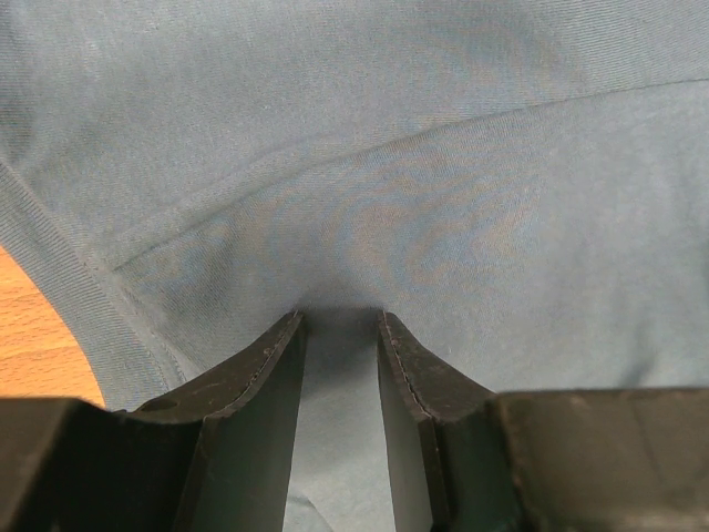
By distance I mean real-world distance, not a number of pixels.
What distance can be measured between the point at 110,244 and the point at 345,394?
0.091 m

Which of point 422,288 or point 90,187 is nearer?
point 90,187

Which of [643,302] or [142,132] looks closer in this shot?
[142,132]

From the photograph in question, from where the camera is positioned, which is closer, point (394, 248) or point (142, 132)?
point (142, 132)

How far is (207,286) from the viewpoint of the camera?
134 millimetres

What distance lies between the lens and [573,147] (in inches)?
5.37

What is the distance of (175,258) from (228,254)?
0.051 ft

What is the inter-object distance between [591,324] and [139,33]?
0.566 feet

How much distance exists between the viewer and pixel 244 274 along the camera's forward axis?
0.135 meters

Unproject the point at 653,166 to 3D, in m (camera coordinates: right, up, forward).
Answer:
(0.098, 0.035, 0.142)

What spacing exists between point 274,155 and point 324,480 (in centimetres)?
12.4

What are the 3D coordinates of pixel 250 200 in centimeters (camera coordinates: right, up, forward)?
(-3.1, 2.1, 12.7)

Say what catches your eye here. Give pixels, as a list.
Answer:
- ribbed collar band [55,266]

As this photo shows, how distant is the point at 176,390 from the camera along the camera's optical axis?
0.276ft

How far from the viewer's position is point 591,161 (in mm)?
139

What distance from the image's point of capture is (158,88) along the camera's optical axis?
0.115 meters

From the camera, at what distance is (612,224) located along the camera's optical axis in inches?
5.84

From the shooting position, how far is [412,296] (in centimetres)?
14.6
